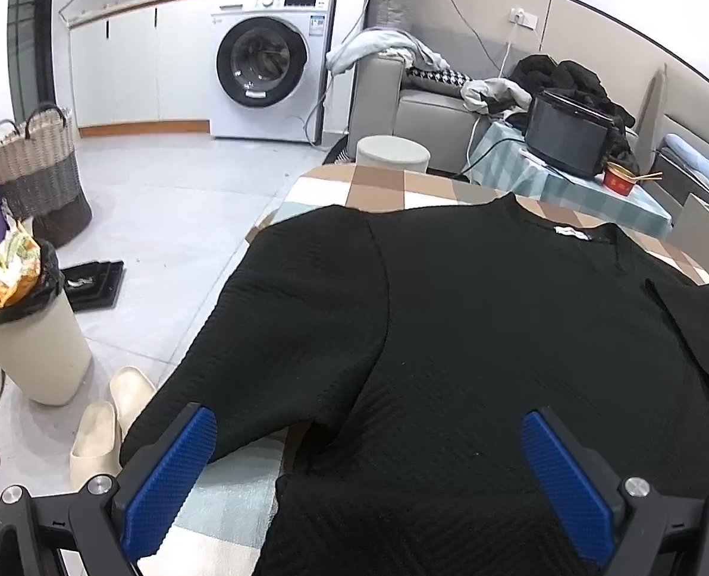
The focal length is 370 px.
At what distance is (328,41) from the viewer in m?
1.757

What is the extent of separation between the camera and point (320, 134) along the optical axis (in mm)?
2113

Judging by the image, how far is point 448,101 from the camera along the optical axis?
1685 mm

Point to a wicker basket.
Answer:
[36,166]

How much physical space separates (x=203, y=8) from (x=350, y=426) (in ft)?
8.460

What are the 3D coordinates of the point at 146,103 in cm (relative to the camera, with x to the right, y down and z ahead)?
(-155.2, -139.0, 218.4)

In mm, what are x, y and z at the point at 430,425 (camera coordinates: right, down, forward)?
(50, 90, 227)

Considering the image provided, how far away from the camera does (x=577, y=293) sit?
354 mm

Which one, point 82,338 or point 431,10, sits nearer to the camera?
point 82,338

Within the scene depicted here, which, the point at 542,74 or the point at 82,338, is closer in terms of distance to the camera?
the point at 82,338

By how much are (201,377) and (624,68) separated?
3.607m

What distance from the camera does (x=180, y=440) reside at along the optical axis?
87 mm

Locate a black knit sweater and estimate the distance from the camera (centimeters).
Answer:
[497, 356], 27.4 centimeters

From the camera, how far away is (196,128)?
2243 mm

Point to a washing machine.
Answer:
(265, 89)

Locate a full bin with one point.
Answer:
[21,339]

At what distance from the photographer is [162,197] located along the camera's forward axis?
156.7 cm

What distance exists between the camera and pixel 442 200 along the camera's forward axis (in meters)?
0.509

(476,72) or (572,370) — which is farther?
(476,72)

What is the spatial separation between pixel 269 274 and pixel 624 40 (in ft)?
11.503

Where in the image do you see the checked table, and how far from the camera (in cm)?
(378,190), 50.5 cm

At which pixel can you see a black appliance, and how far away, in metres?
(568, 134), 0.981 metres

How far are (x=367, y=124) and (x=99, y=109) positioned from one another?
232.6cm
